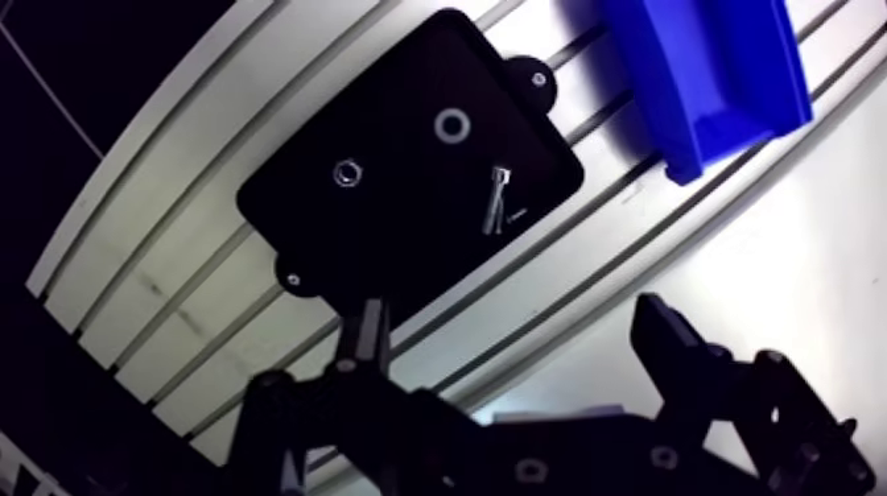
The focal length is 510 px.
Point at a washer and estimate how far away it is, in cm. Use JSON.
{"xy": [453, 124], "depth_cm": 32.6}
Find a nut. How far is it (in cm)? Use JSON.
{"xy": [346, 172], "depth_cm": 33.3}
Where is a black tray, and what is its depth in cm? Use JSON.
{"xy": [395, 244], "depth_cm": 35.3}
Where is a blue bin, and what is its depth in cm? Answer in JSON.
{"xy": [700, 67], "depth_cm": 31.2}
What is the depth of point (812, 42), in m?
0.298
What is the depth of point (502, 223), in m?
0.347
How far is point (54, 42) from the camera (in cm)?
85.3
